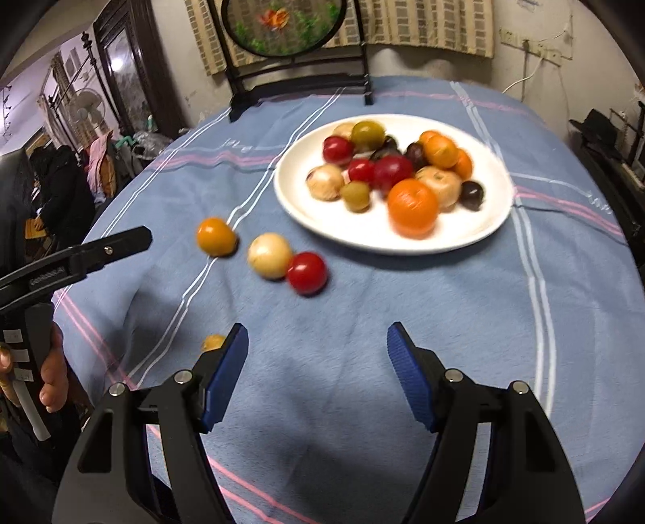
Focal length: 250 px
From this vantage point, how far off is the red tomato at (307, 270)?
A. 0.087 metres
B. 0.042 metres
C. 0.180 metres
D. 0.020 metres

C.

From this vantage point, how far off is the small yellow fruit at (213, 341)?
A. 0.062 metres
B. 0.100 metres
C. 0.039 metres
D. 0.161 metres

D.

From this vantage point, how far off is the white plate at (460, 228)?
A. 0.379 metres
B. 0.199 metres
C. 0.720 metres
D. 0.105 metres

B.

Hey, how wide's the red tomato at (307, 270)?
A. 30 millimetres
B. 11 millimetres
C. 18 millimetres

A.

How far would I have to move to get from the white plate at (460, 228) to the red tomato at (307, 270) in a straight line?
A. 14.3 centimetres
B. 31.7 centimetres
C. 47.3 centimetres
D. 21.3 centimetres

A.

